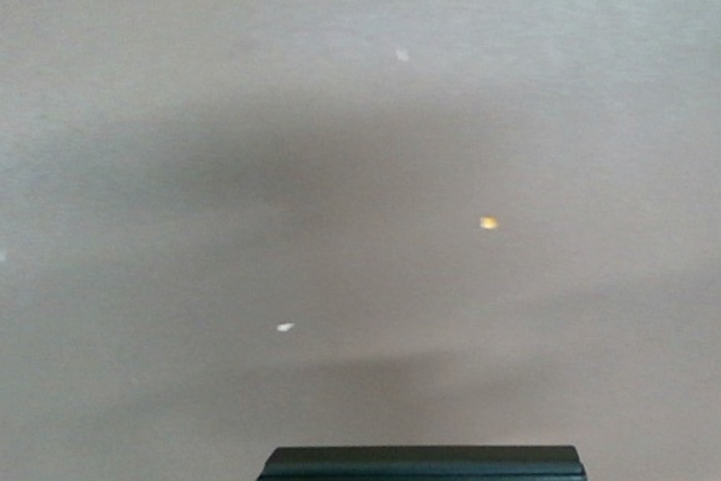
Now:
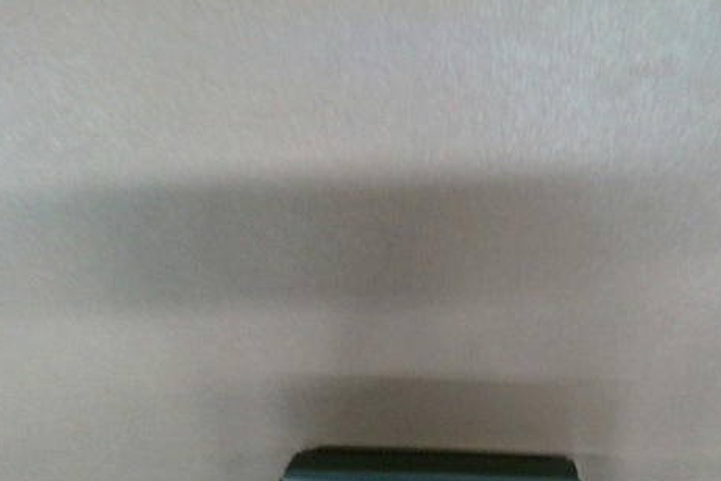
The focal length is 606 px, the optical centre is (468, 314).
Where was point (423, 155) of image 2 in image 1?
[720, 293]
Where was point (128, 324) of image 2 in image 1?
[538, 411]
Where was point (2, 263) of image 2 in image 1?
[461, 388]
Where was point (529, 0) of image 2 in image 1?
out of view
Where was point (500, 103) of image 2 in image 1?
out of view
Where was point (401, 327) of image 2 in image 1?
[703, 388]
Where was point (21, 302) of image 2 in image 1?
[471, 409]
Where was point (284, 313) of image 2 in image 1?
[634, 391]
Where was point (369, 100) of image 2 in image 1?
[690, 268]
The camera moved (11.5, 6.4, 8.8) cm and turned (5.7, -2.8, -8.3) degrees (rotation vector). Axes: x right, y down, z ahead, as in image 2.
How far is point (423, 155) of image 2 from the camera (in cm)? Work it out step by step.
In image 1: (720, 293)
Lens distortion: small
With the camera's turn undone = (720, 293) rotated by (-5.7, 2.8, 8.3) degrees = (753, 393)
Disparity in x = 753 - 423 = 330 px
Pixels from centre = 753 - 468 = 285 px
Depth = (focal length * move right - pixels from centre * move ahead) / disparity = (606 * 11.5 - 285 * 8.8) / 330 = (6969 - 2508) / 330 = 4461 / 330 = 13.5 cm
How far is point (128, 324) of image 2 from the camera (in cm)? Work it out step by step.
In image 1: (538, 411)
Lens distortion: small
With the camera's turn undone = (538, 411) rotated by (-5.7, 2.8, 8.3) degrees = (550, 486)
Disparity in x = 550 - 128 = 422 px
Pixels from centre = 550 - 468 = 82 px
Depth = (focal length * move right - pixels from centre * move ahead) / disparity = (606 * 11.5 - 82 * 8.8) / 422 = (6969 - 721.6) / 422 = 6247.4 / 422 = 14.8 cm
